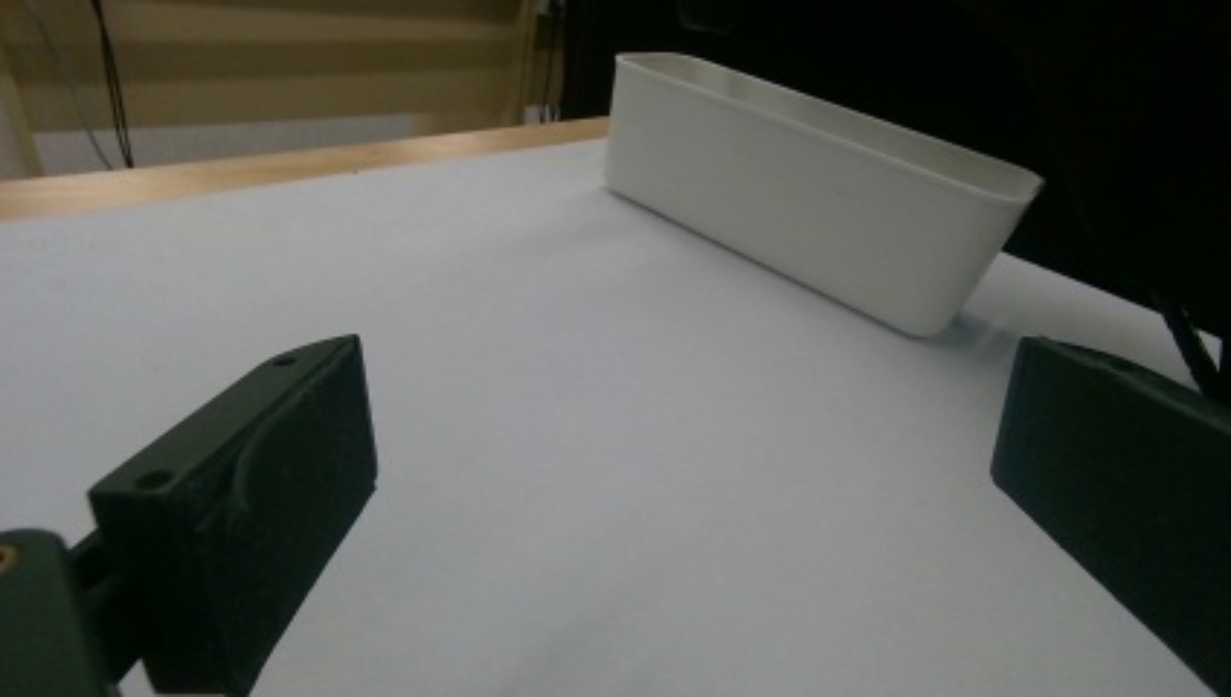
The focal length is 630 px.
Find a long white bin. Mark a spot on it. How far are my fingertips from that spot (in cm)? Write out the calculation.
Where the fingertips would meet: at (671, 360), depth ≈ 11.2 cm
Long white bin: at (866, 207), depth ≈ 36.0 cm
Forward = object depth − fingertip depth = 36.0 − 11.2 = 24.8 cm
Right of the fingertips ≈ 13.4 cm
Down from the fingertips ≈ -8.3 cm
Total distance = √(forward² + right² + down²) = √(24.8² + 13.4² + (-8.3)²) = 29.4 cm
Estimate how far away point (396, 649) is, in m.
0.17
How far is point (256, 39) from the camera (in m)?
1.30
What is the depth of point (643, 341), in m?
0.32
